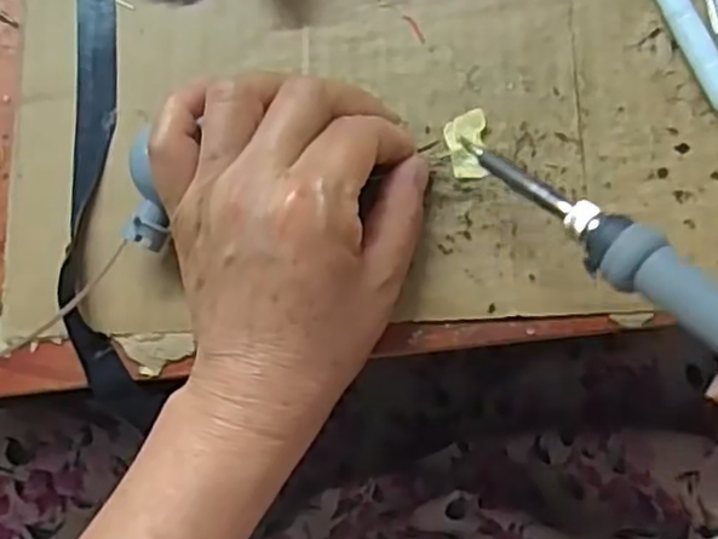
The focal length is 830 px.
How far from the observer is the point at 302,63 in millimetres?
341

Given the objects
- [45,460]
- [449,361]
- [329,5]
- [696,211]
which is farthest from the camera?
[449,361]

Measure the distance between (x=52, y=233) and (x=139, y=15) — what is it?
0.328 feet

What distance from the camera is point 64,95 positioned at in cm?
34.6

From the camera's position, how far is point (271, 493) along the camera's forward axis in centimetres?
28.3

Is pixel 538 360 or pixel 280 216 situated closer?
pixel 280 216

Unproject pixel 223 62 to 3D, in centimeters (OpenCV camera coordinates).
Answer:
(-5.7, -8.6, 34.3)

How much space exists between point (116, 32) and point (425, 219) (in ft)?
0.510

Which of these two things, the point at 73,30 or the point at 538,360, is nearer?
the point at 73,30

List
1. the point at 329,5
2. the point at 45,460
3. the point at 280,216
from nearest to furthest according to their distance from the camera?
1. the point at 280,216
2. the point at 329,5
3. the point at 45,460

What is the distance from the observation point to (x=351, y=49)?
338mm

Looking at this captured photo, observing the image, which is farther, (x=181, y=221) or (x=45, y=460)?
(x=45, y=460)

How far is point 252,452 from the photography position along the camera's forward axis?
27.5 centimetres

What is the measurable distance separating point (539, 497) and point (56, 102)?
37.2 centimetres

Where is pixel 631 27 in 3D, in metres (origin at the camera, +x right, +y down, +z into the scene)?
(0.107, -0.095, 0.324)

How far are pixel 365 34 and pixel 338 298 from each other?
0.414 ft

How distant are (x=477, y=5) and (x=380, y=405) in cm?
37.8

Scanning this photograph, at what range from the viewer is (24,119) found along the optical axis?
1.145ft

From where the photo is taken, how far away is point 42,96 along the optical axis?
0.348 meters

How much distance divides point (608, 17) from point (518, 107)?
0.050 meters

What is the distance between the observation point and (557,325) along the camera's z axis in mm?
314

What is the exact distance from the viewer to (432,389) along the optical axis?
66.4cm

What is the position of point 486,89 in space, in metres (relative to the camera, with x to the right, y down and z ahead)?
(0.051, -0.072, 0.329)
